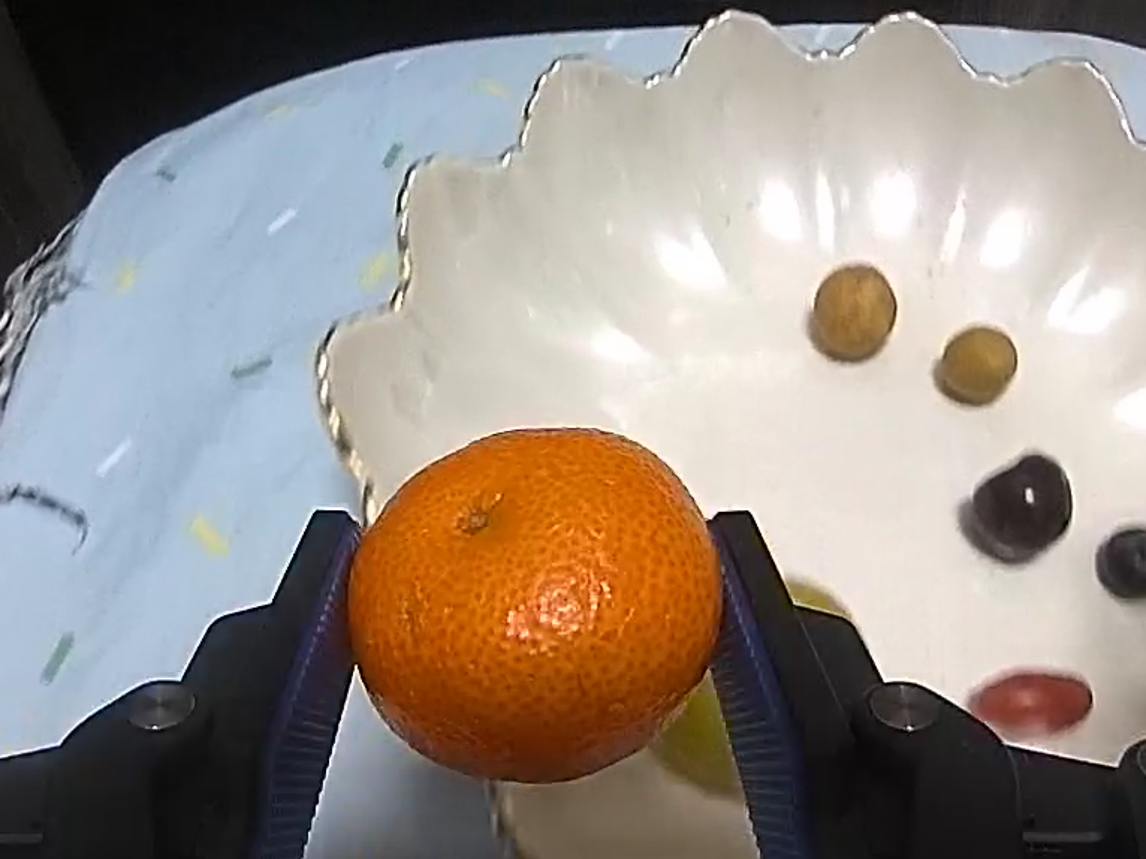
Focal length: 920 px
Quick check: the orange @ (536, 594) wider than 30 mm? yes
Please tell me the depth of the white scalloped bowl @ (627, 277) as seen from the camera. The camera is 27.4 cm from the white scalloped bowl @ (627, 277).
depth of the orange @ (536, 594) Depth: 9.0 cm.
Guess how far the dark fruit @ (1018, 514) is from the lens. Looks like 20.6 cm.
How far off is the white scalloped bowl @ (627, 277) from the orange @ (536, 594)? Approximately 18.9 cm.
